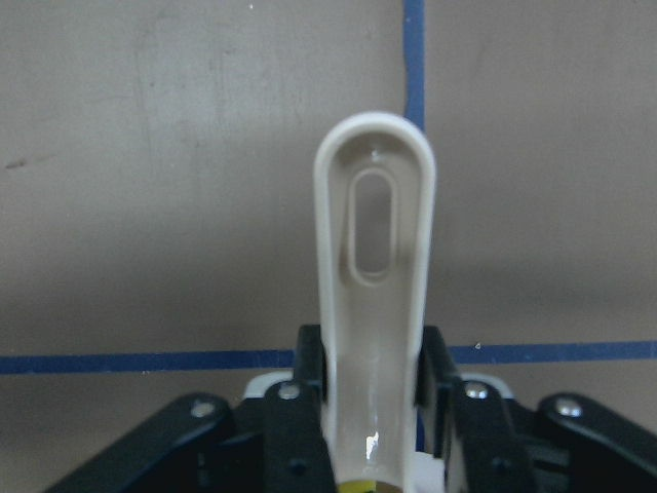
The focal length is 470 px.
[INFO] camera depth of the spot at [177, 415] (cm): 9.7
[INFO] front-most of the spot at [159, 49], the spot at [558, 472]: spot at [558, 472]
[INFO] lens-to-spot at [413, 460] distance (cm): 15.6
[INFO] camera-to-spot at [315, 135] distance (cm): 23.1
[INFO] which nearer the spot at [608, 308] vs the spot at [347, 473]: spot at [347, 473]
